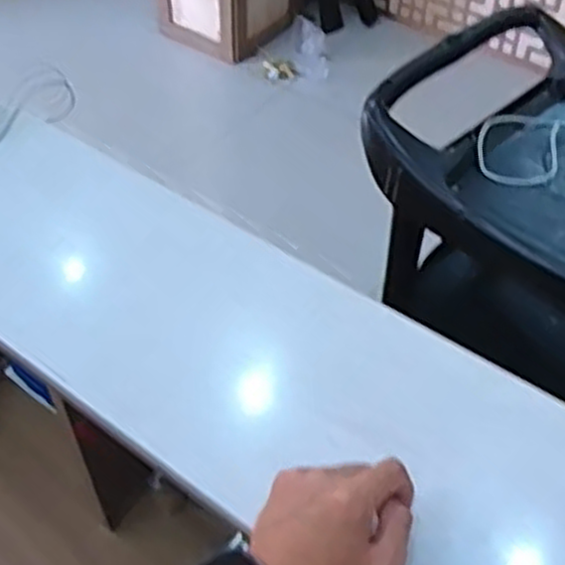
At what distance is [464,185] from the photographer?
1.114 m

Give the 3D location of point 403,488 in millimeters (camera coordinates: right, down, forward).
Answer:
(78, 133, 511)

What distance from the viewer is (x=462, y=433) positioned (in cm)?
61.5

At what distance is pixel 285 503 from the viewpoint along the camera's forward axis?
20.09 inches

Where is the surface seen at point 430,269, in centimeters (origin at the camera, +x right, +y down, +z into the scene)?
(27.5, -2.6, 145.3)

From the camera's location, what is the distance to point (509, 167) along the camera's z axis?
1156 millimetres

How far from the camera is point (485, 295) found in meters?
1.411

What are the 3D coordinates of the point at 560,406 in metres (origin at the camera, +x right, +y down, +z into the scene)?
(0.216, 0.096, 0.614)

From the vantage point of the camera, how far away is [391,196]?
1.159 meters

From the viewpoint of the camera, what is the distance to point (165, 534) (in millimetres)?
914

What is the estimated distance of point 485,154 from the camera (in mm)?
1161

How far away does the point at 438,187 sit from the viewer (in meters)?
1.073

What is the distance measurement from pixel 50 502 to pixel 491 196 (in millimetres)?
723

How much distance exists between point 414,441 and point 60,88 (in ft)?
2.030
